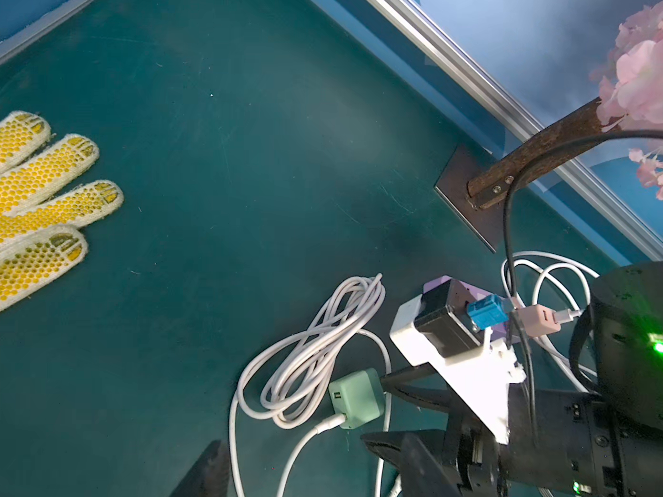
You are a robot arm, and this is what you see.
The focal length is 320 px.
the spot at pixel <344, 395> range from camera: 27.9 cm.
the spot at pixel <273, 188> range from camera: 35.1 cm.
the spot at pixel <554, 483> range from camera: 18.3 cm.
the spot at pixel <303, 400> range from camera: 28.3 cm.
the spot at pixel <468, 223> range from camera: 50.4 cm.
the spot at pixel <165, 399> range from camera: 23.4 cm.
